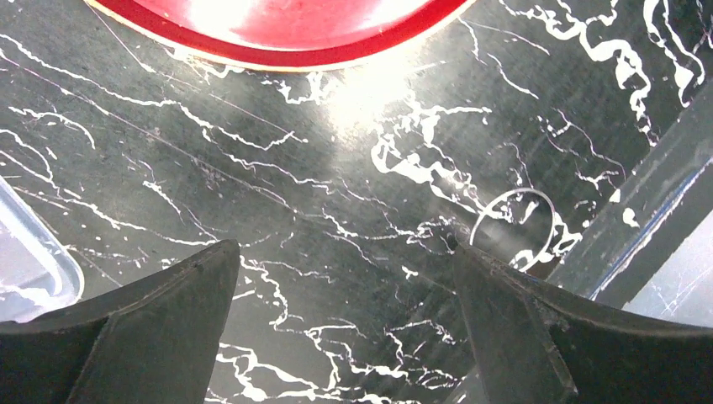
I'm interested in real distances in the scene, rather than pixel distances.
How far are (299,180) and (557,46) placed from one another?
200mm

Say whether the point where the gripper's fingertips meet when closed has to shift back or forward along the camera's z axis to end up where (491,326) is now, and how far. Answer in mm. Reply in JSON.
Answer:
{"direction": "back", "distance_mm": 39}

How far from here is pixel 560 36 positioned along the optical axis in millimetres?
247

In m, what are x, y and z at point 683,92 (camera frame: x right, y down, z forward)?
(0.272, -0.092, 0.293)

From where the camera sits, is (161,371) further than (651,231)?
No

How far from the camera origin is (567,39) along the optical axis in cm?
25.0

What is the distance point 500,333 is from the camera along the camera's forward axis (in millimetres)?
104

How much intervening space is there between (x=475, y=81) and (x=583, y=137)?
112mm

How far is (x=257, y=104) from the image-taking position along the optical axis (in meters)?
0.214

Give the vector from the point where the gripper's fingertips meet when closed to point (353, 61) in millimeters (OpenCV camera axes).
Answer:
(4, -99, 54)

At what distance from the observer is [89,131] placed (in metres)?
0.196

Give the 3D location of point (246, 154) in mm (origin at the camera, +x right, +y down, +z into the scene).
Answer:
(-63, -31, 223)

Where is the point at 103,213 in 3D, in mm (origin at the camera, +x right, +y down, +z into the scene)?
(-146, 5, 214)

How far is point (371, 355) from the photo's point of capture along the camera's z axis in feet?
1.026

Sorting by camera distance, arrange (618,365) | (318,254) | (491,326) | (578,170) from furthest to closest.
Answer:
1. (578,170)
2. (318,254)
3. (491,326)
4. (618,365)

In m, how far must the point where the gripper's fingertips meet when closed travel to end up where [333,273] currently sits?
0.127

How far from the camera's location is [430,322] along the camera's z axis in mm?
316

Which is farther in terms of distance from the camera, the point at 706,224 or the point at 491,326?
the point at 706,224

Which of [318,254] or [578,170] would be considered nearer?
[318,254]

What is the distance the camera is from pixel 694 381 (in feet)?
0.163

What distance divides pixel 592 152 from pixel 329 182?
218 mm

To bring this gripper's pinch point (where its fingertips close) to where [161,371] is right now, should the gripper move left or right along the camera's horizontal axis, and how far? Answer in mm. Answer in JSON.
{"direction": "left", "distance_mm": 45}

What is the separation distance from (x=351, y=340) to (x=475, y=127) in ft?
0.634

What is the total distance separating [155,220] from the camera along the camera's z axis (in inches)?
8.78

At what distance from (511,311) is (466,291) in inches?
1.55

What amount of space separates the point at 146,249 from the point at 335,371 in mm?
182

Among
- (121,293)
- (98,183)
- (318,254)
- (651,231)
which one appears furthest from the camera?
(651,231)
